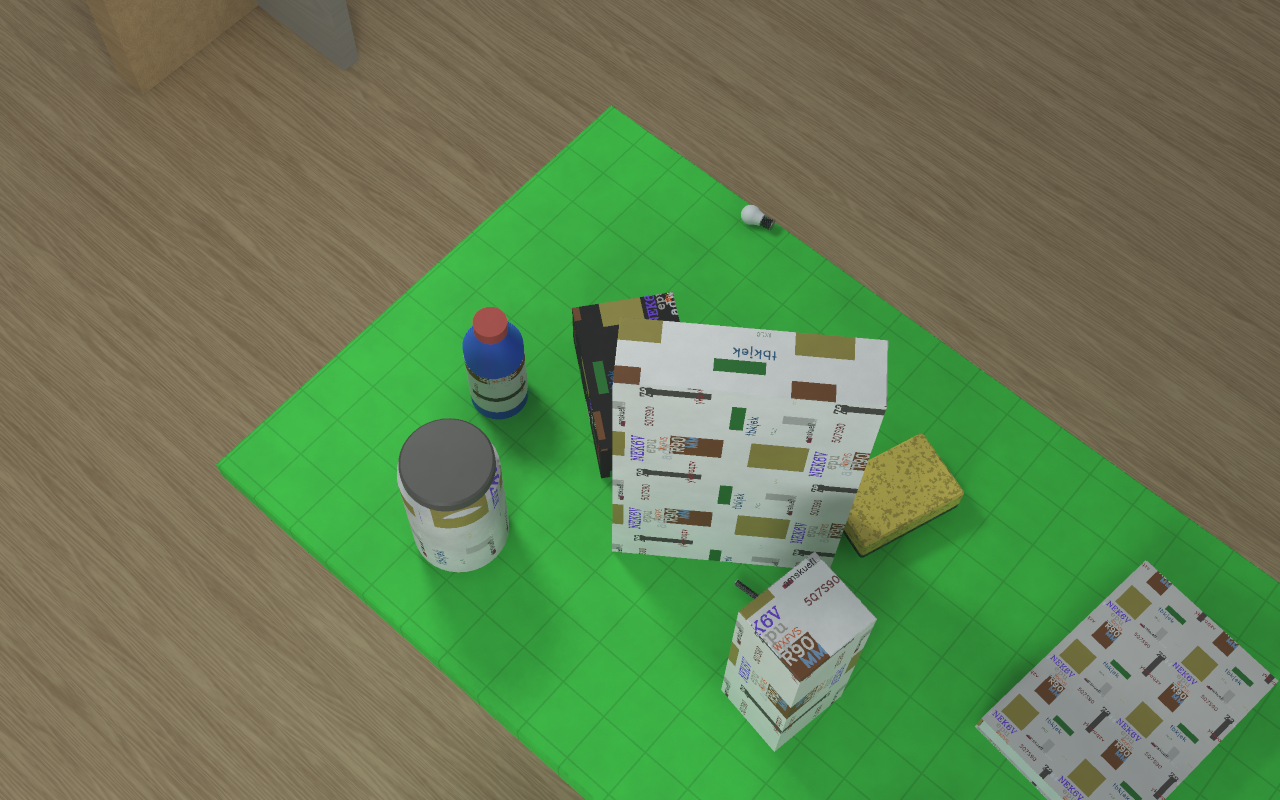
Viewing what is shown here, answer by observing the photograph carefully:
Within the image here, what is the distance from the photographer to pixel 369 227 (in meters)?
2.441

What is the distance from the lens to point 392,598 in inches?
53.83

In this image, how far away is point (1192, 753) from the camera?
4.229 ft

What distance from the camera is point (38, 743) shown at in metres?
2.065

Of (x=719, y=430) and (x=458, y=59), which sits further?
(x=458, y=59)

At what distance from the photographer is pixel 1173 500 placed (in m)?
2.253

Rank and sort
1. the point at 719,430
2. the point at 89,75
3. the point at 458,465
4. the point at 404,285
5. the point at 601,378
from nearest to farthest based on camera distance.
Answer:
the point at 719,430 → the point at 458,465 → the point at 601,378 → the point at 404,285 → the point at 89,75

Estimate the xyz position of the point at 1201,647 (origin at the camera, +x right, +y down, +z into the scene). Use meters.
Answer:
(0.480, 0.211, 1.331)

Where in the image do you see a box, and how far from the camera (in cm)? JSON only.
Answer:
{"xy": [740, 439], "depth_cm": 116.3}

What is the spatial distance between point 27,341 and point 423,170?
65.6 cm

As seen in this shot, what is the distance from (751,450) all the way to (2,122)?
181.2cm

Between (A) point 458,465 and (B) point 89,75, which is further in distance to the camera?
(B) point 89,75

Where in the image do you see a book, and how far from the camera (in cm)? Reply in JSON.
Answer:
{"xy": [1127, 698], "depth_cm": 130.9}

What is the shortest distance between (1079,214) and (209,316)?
4.483 feet

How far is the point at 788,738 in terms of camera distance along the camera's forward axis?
130.8cm

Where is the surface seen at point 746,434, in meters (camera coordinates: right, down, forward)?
(0.079, 0.026, 1.155)

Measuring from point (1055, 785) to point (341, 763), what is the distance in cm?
108.7

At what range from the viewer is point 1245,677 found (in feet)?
4.329

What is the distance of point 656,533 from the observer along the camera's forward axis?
4.406ft
